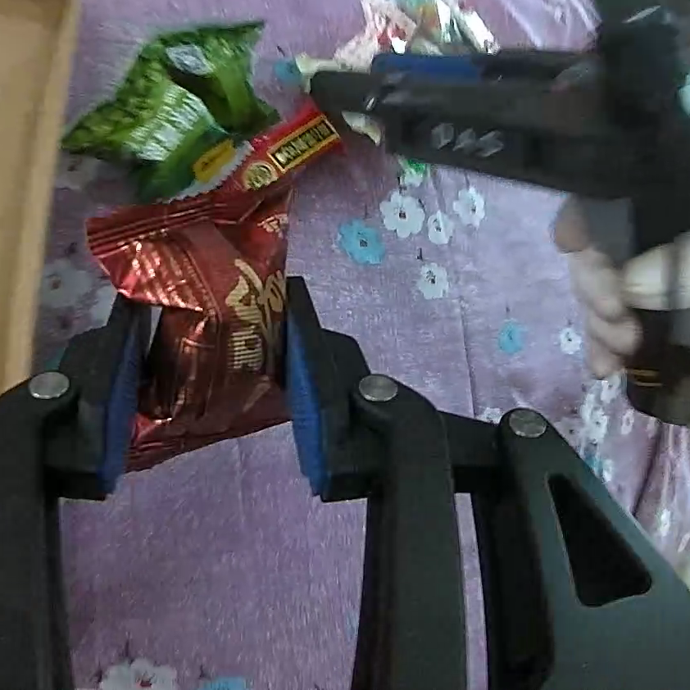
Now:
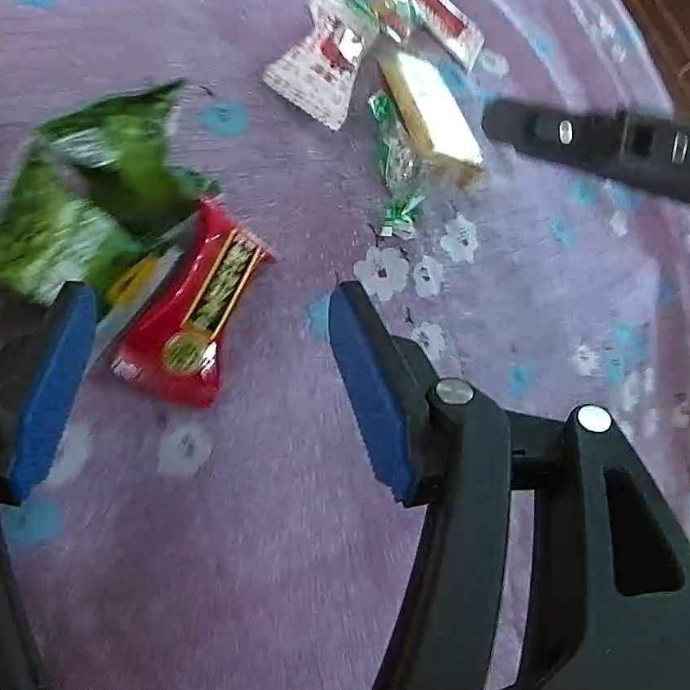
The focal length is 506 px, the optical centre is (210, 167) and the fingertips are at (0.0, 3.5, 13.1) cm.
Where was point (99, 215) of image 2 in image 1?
[195, 100]
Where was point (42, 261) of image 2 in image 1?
[149, 126]
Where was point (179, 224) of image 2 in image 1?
[252, 132]
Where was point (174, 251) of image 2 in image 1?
[246, 145]
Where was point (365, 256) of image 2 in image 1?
[390, 198]
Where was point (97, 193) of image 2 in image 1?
[194, 90]
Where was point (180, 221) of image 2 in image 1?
[253, 128]
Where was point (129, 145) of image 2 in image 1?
[223, 61]
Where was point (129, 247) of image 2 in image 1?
[215, 127]
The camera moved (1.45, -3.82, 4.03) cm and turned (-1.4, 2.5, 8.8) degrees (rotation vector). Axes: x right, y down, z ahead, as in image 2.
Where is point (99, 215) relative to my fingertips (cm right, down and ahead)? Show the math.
In image 1: (195, 100)
Lens distortion: small
Corrected for the turn = (195, 100) rotated by (1.4, -2.5, -8.8) degrees = (162, 92)
Disparity in y = 92 − 215 = -123 px
Pixels from centre = 92 − 167 = -75 px
Depth = (focal length × move down − pixels from centre × move ahead) / disparity = (506 × (-3.82) − (-75) × 4.03) / (-123) = (-1932.92 − (-302.25)) / (-123) = -1630.67 / (-123) = 13.3 cm
Right of the camera = (x − centre x) × depth / focal length = (99 − 210) × 13.3 / 506 = -2.9 cm
Down from the camera = (y − centre y) × depth / focal length = (215 − 167) × 13.3 / 506 = 1.3 cm
Offset = (right, down, depth) − fingertips = (-2.9, 1.3, 13.3) − (0.0, 3.5, 13.1) = (-2.9, -2.2, 0.2) cm
Between the fingers? no
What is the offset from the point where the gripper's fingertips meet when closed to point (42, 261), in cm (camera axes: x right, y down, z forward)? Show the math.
In image 1: (149, 126)
Lens distortion: small
Corrected for the turn = (149, 126) rotated by (1.4, -2.5, -8.8) degrees = (120, 125)
Disparity in y = 125 − 261 = -136 px
Pixels from centre = 125 − 167 = -42 px
Depth = (focal length × move down − pixels from centre × move ahead) / disparity = (506 × (-3.82) − (-42) × 4.03) / (-136) = (-1932.92 − (-169.26)) / (-136) = -1763.66 / (-136) = 13.0 cm
Right of the camera ≈ -4.5 cm
Down from the camera ≈ 2.5 cm
Offset = (right, down, depth) − fingertips = (-4.5, 2.5, 13.0) − (0.0, 3.5, 13.1) = (-4.5, -1.0, -0.1) cm
Between the fingers? maybe
